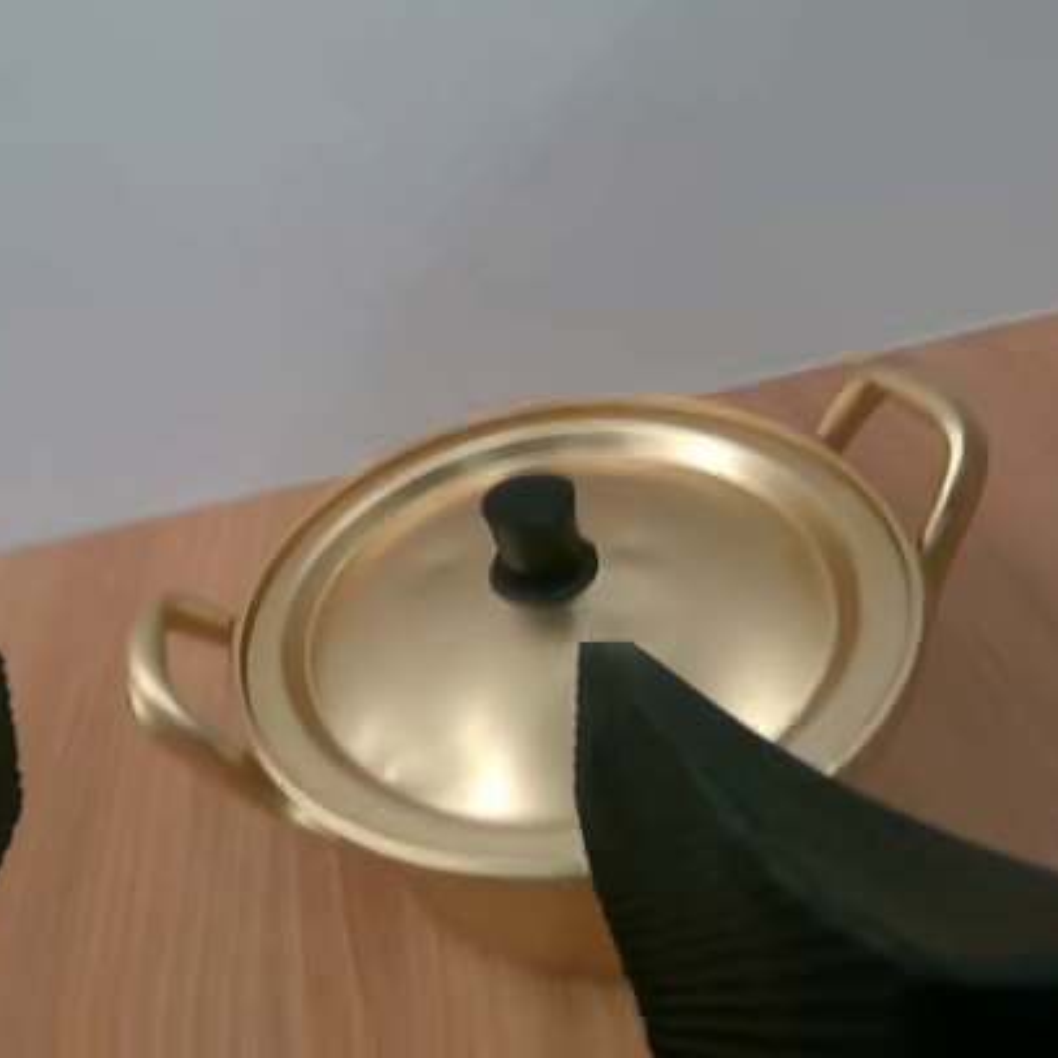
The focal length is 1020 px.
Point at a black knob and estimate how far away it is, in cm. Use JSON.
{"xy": [544, 557], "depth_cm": 23.5}
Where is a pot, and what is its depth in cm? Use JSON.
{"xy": [412, 627], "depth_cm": 24.7}
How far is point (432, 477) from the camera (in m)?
0.299
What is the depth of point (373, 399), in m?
0.431
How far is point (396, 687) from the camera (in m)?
0.232
